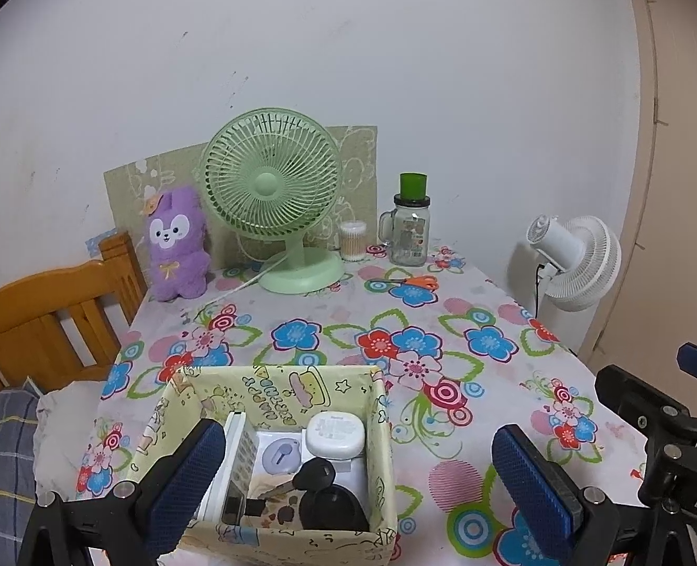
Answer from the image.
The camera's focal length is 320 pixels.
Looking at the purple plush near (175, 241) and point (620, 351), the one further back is point (620, 351).
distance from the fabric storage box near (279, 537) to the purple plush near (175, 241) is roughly 55 centimetres
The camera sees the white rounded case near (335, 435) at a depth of 25 centimetres.
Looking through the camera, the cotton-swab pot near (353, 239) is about 67 centimetres away.
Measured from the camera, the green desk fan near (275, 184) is 44 centimetres away.
